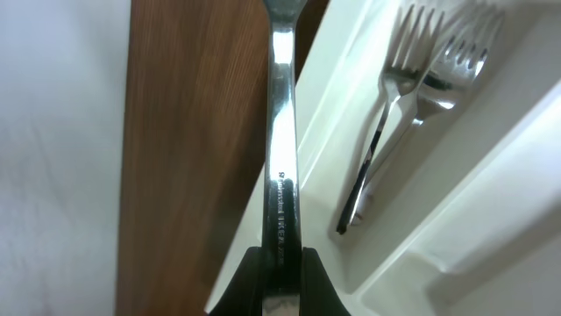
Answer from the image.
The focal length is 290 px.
- pixel column 386, row 227 distance from lens: 23 cm.
- nearer to lens (pixel column 305, row 266 / pixel column 39, row 278): Pixel column 305, row 266.
- deeper of pixel column 53, row 101 and pixel column 469, row 190: Pixel column 53, row 101.
- pixel column 472, row 21 observed depth: 17 cm.
